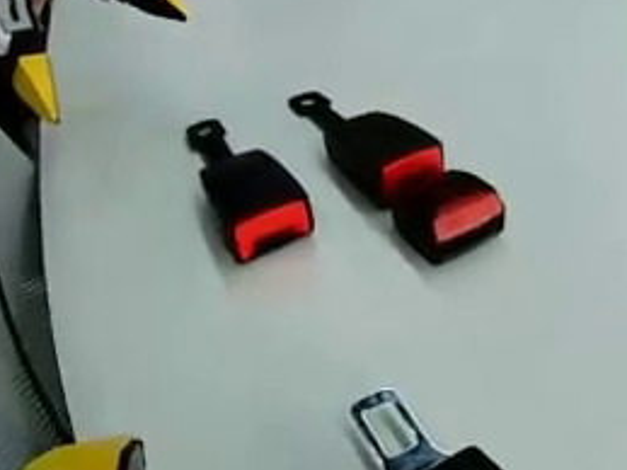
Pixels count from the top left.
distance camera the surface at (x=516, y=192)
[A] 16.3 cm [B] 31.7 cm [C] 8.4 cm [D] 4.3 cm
B
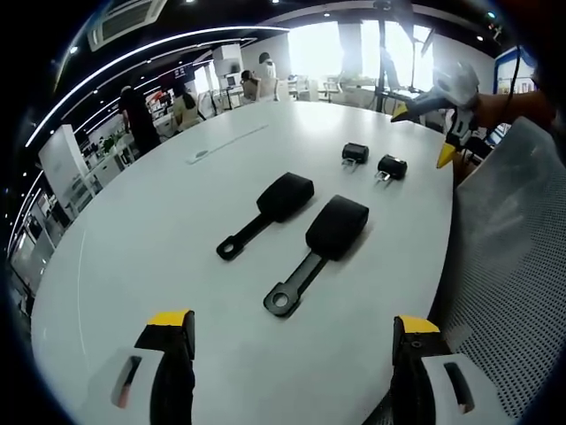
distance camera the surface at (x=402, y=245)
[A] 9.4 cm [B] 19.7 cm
B
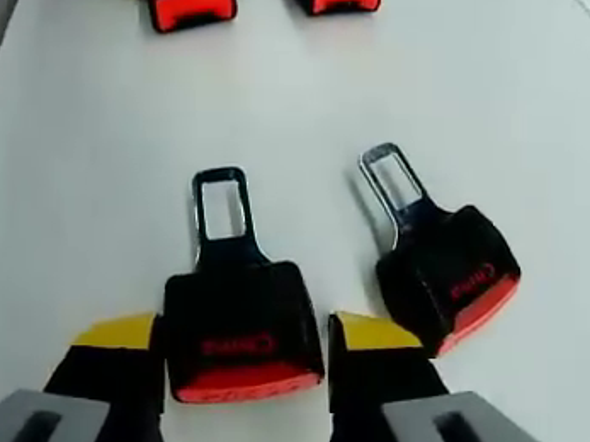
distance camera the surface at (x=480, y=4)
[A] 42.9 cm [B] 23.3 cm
B
